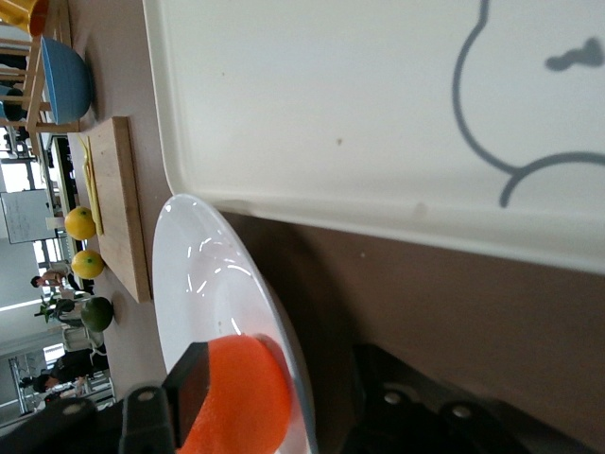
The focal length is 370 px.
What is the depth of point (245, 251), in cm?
14.9
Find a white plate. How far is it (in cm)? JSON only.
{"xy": [211, 292], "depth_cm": 25.8}
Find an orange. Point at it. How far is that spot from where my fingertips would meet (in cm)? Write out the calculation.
Where the fingertips would meet: at (280, 361), depth ≈ 16.4 cm
Orange: at (80, 227), depth ≈ 73.5 cm
Forward = object depth − fingertip depth = 73.5 − 16.4 = 57.1 cm
Right of the fingertips ≈ -44.3 cm
Down from the fingertips ≈ -6.2 cm
Straight-line distance = √(forward² + right² + down²) = √(57.1² + (-44.3)² + (-6.2)²) = 72.5 cm
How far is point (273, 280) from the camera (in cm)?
20.4
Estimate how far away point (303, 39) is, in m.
0.149
